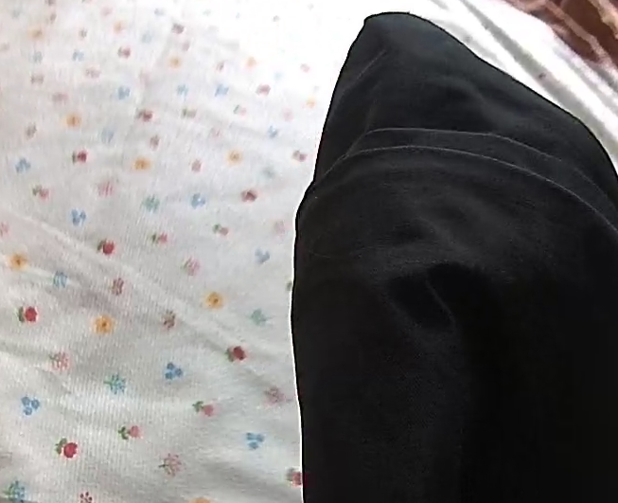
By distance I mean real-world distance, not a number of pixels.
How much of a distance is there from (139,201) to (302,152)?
97 mm

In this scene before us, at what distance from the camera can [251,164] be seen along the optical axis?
0.933 ft

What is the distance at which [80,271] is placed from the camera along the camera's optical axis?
21.1 centimetres

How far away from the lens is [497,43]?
1.596ft

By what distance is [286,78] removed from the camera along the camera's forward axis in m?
0.339

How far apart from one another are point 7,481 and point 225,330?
0.330ft

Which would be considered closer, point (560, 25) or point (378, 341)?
point (378, 341)

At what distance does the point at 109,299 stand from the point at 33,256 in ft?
0.118

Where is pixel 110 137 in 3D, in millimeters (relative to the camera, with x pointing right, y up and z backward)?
(-93, 56, -259)

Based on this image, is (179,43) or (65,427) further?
(179,43)

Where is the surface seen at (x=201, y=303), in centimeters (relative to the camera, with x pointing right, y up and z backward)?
(-4.2, -1.9, -22.5)

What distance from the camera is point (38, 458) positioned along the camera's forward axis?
16.3 centimetres

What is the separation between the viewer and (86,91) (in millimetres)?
271

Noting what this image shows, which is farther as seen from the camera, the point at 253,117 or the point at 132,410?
the point at 253,117

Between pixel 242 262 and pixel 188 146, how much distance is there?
0.071m

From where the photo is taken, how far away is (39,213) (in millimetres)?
219

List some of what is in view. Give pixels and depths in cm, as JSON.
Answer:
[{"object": "large black garment", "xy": [470, 302], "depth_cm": 9.9}]

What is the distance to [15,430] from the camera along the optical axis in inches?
6.52
